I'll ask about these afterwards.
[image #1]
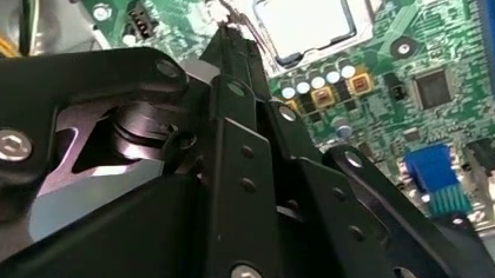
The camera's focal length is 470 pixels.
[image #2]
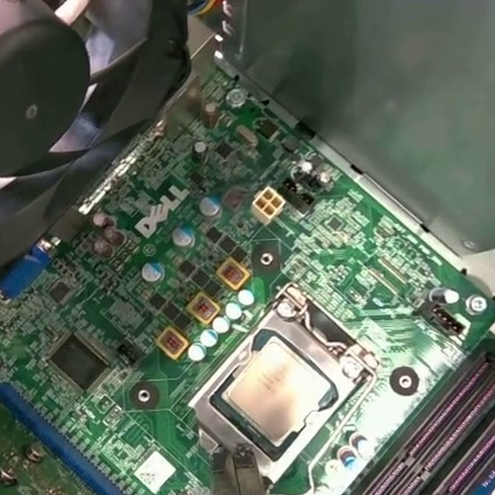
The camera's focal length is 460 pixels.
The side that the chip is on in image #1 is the right.
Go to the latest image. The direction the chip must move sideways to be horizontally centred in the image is right.
